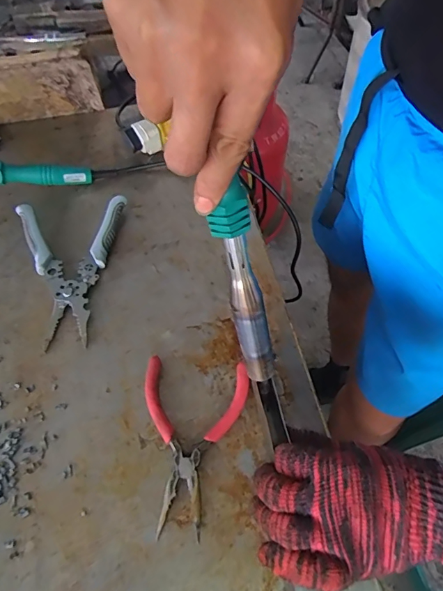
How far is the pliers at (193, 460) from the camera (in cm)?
36.9
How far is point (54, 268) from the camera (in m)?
0.456
